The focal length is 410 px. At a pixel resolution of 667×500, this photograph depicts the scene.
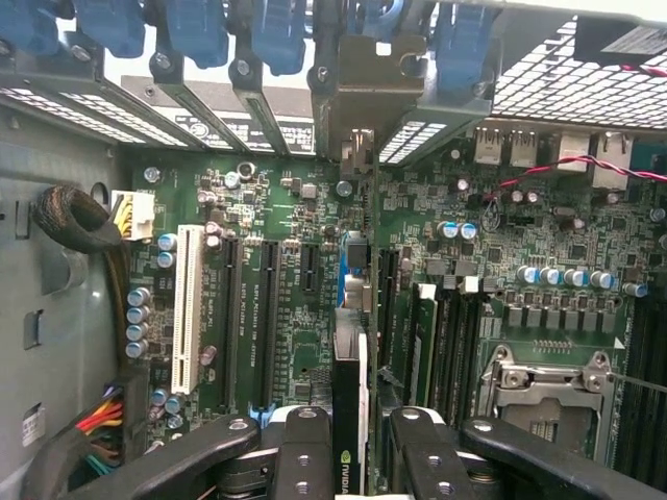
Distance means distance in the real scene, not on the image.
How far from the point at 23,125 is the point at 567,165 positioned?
0.222 m

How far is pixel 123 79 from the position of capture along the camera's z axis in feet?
0.359

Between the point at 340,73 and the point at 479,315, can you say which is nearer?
the point at 340,73

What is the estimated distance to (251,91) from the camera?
0.107 meters

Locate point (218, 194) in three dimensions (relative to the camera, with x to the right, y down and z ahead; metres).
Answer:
(-0.060, -0.032, 0.214)

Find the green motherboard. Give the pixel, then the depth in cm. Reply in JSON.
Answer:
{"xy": [500, 240], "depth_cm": 21.9}

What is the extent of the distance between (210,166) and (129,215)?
47mm

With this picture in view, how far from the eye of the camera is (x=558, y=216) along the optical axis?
218 mm

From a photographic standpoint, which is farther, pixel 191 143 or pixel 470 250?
pixel 470 250

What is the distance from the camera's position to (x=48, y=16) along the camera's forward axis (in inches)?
3.75

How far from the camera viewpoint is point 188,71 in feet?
0.343

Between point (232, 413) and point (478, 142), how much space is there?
19.0cm

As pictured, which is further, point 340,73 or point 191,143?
point 191,143

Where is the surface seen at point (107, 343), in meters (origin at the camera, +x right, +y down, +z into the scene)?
(-0.116, 0.046, 0.211)

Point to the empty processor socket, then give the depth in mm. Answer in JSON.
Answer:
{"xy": [542, 391], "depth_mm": 221}

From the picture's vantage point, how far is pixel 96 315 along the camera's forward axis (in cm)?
20.0

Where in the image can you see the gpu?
(349,385)

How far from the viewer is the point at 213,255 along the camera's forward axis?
0.705ft

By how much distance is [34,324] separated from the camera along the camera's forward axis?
159 millimetres

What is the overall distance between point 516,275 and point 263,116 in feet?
0.524
